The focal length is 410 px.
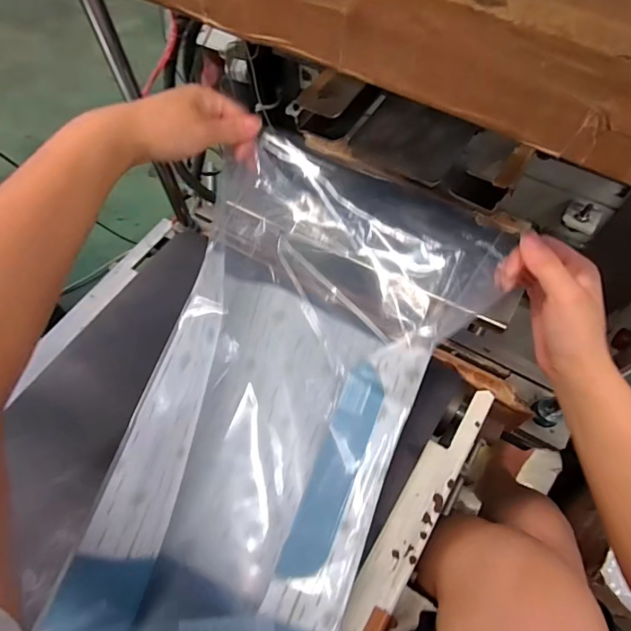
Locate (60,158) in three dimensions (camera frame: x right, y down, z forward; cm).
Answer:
(-17.2, -10.2, 29.9)

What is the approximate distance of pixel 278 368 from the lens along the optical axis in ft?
1.204

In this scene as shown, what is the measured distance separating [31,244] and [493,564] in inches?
16.17

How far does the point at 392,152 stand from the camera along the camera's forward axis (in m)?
0.436

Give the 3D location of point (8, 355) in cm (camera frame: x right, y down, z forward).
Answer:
(-19.0, 2.8, 25.8)

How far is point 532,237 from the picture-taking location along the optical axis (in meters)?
0.317

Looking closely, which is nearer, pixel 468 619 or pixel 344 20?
pixel 344 20

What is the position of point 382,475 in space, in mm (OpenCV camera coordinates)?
(55, 135, 322)

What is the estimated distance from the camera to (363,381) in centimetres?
34.8

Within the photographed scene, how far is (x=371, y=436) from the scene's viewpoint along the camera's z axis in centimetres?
33.2

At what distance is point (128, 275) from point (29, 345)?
20.3 centimetres

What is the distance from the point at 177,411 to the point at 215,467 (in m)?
0.073

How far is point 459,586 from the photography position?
0.303m

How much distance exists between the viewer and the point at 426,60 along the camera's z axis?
237 mm

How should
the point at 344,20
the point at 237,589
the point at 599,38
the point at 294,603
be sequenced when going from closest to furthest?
1. the point at 599,38
2. the point at 344,20
3. the point at 294,603
4. the point at 237,589

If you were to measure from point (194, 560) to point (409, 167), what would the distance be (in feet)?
1.347

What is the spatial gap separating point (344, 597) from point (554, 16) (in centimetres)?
36.4

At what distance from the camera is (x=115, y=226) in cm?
169.3

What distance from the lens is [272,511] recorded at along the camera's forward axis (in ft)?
1.019

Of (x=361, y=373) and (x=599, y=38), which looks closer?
(x=599, y=38)

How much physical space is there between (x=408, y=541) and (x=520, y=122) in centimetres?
30.7

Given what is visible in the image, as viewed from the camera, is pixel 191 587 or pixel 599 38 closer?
pixel 599 38

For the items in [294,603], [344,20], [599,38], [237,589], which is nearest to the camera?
[599,38]
